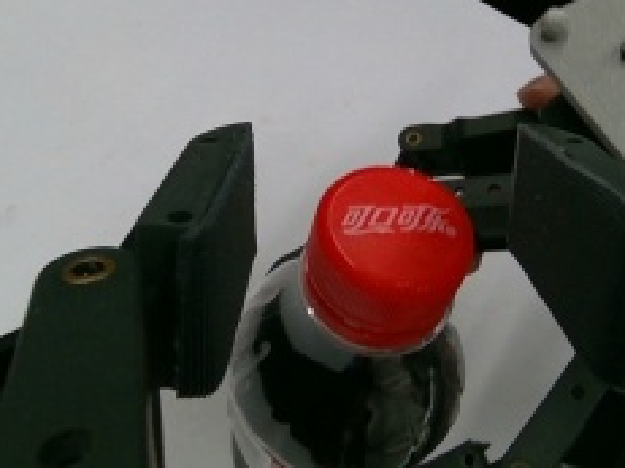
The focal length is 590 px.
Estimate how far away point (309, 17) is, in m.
0.446
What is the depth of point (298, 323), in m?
0.125
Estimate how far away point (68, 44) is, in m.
0.374
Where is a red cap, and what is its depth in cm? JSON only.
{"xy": [388, 252], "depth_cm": 10.2}
